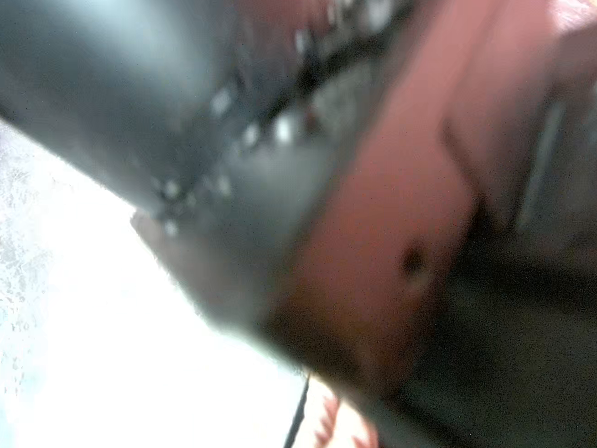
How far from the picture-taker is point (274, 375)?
0.538 ft

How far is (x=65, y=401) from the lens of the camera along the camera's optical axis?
0.162m

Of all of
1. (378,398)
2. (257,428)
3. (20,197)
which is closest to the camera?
(378,398)

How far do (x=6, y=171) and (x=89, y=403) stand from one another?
0.509 ft

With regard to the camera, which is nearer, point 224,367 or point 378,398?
point 378,398

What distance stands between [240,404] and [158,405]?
0.038 metres

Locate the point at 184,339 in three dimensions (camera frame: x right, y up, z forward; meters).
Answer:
(-0.058, -0.056, 0.173)

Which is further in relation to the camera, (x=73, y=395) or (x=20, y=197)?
(x=20, y=197)

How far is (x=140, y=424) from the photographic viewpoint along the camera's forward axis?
15.7 cm

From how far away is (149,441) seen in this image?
15.4 cm

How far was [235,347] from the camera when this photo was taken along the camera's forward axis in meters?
0.170

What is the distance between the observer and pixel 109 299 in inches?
7.21

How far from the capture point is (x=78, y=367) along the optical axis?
16.8 centimetres

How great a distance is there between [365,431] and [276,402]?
0.337ft

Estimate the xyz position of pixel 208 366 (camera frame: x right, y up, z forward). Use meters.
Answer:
(-0.044, -0.067, 0.167)

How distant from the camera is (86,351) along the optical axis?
0.563 feet

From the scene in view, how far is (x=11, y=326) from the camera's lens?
178 mm

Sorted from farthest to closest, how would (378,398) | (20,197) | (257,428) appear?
(20,197) → (257,428) → (378,398)

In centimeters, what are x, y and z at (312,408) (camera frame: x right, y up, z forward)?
(0.4, -4.2, 7.8)

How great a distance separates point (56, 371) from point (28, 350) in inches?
0.73

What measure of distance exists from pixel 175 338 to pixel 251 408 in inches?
2.05

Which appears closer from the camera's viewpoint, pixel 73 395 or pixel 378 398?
pixel 378 398
